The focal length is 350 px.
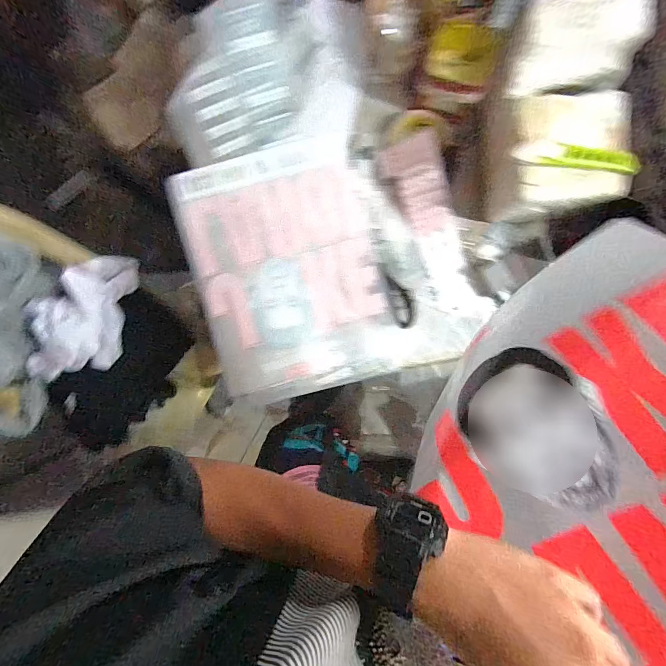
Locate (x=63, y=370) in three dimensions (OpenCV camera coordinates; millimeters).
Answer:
(-594, 82, 741)

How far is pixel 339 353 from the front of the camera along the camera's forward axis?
1.892 ft

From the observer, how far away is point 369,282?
0.579 m

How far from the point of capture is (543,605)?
7.79 inches

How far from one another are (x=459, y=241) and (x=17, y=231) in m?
0.796

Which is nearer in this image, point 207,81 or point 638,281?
point 638,281

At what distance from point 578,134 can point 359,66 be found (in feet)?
1.088

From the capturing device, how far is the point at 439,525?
0.218 metres

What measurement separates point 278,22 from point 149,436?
0.905m

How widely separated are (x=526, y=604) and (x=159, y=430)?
897 mm

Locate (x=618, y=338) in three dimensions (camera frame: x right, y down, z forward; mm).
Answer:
(223, 4, 286)

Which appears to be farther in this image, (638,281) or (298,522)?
(638,281)

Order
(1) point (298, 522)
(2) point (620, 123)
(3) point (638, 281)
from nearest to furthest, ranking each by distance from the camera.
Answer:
1. (1) point (298, 522)
2. (3) point (638, 281)
3. (2) point (620, 123)

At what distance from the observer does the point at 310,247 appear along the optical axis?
1.889 ft

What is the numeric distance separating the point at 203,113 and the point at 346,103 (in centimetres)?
22.5

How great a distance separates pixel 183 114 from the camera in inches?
20.65

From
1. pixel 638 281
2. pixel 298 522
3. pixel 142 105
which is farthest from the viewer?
pixel 142 105

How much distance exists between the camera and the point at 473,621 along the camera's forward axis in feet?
0.644

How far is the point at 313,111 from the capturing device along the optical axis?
1.850 ft

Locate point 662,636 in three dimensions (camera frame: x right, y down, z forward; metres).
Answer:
(0.213, 0.197, 0.237)

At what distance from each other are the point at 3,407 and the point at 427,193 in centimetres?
99.0

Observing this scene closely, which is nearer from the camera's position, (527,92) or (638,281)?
(638,281)

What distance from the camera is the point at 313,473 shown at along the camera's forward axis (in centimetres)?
50.0
